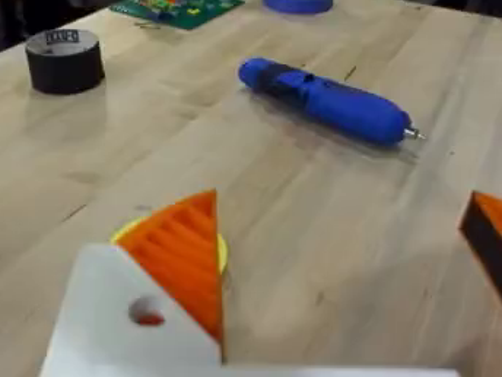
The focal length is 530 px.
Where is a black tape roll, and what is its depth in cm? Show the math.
Location: (64, 51)
Edge pixels: (30, 67), (99, 55)
Span in the image = √((99 - 30)² + (67 - 55)²) = 70 px
True span ≈ 7.9 cm
Distance = focal length · true span / span in the image = 530 · 7.9 / 70 = 59.8 cm
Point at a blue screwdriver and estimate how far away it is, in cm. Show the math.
Location: (343, 107)
Edge pixels: (239, 73), (422, 134)
Span in the image = √((422 - 239)² + (134 - 73)²) = 193 px
True span ≈ 21.3 cm
Distance = focal length · true span / span in the image = 530 · 21.3 / 193 = 58.5 cm
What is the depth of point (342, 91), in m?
0.549
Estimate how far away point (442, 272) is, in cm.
39.9
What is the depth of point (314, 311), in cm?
36.6
